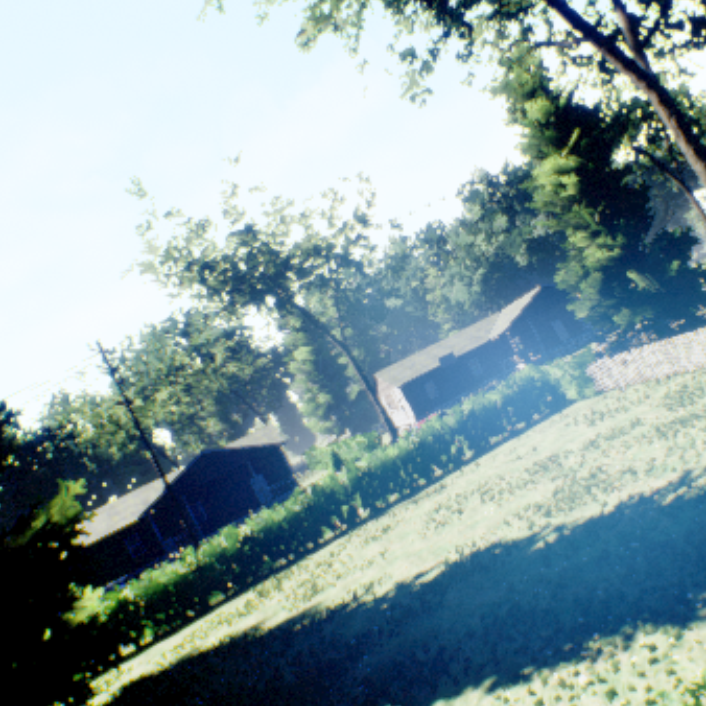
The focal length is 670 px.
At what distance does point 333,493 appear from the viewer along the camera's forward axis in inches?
1068

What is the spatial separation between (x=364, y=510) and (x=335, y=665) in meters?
14.9

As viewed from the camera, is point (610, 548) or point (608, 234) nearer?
point (610, 548)

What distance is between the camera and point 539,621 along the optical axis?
371 inches

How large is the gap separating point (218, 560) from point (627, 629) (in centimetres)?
2076

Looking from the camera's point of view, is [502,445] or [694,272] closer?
[502,445]

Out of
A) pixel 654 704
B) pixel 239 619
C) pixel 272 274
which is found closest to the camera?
pixel 654 704

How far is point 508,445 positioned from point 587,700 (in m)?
19.4

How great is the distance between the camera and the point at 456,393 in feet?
207

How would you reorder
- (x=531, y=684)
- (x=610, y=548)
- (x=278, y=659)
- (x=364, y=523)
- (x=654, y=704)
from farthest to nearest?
(x=364, y=523)
(x=278, y=659)
(x=610, y=548)
(x=531, y=684)
(x=654, y=704)

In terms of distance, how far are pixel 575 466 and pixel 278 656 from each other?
8430 millimetres

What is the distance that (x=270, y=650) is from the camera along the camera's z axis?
15.7m

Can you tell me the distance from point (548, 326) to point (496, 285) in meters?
13.5

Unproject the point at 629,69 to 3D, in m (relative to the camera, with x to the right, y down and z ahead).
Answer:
(8.10, -8.27, 18.35)

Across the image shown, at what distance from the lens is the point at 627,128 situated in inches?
2166

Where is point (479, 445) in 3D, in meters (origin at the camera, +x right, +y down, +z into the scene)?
(5.49, 3.94, 28.13)

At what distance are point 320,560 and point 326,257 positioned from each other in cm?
2922

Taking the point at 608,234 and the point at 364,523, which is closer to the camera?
the point at 364,523

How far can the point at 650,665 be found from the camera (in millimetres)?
6901

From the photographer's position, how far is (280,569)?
1023 inches

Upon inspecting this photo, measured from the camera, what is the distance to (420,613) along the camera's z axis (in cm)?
1257

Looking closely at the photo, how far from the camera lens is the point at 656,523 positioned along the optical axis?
34.3 feet

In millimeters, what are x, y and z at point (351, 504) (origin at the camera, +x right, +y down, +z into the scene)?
(109, 6056, 27319)
